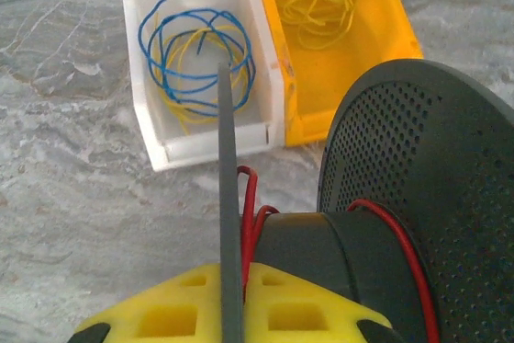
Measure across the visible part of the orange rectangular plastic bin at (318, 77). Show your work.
True span ≈ 12.2 cm
Edge pixels: (275, 46), (408, 22)
Span in pixels = sqrt((408 - 275)^2 + (46 - 22)^2) = 135 px
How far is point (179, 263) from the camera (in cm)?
32.6
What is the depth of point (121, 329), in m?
0.062
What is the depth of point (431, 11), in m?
0.411
